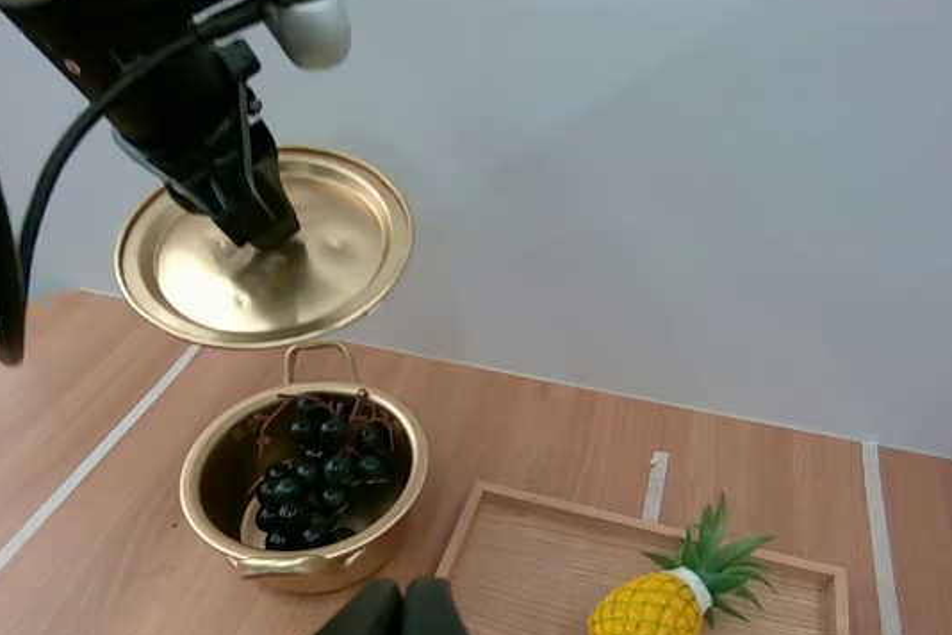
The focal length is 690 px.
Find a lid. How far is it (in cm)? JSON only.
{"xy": [213, 291], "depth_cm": 38.9}
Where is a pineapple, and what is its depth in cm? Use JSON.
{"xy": [644, 630], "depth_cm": 38.5}
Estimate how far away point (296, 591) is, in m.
0.465
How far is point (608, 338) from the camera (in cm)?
57.5
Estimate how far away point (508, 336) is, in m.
0.607
